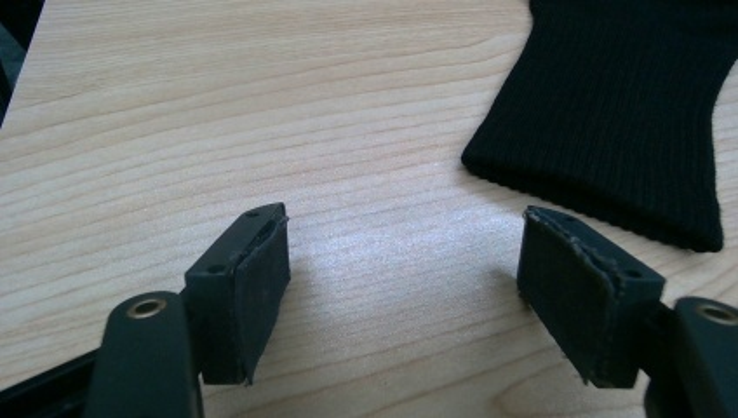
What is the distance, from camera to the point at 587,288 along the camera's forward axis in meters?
0.069

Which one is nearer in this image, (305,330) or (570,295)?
(570,295)

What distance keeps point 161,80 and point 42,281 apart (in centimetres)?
7.9

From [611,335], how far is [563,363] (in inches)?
1.43

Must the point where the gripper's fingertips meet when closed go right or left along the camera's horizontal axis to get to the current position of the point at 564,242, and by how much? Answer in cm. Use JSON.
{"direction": "right", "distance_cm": 2.9}

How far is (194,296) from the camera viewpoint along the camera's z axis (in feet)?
0.208

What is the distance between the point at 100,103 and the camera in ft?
0.443

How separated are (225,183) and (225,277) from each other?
0.209 ft

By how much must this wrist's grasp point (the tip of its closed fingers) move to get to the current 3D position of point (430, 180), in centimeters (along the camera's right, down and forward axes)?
(1.0, -1.6, 0.9)

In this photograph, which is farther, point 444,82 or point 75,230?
point 444,82

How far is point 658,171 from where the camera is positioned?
0.386 feet

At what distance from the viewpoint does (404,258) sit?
0.109 meters

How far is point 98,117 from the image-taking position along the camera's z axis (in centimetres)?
13.2

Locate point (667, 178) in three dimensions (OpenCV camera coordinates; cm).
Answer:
(9.3, -0.9, 11.6)

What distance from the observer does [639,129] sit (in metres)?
0.127

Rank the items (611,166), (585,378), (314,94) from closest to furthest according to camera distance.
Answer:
(585,378)
(611,166)
(314,94)

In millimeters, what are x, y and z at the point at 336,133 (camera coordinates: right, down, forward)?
(-11, -26, 130)

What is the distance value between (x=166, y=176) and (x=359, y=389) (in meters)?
0.087

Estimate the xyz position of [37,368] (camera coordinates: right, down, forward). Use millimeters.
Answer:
(-81, 39, 91)

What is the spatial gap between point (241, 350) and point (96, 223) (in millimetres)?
77

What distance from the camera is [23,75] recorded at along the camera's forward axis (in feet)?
0.466

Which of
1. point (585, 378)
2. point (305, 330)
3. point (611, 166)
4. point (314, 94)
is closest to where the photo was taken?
point (585, 378)

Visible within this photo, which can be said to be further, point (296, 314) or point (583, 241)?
point (296, 314)

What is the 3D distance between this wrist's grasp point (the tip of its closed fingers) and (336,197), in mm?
23

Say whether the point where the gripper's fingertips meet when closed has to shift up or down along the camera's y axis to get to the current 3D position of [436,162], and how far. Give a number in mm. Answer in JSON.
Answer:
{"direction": "up", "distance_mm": 22}

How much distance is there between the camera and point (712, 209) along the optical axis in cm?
10.9
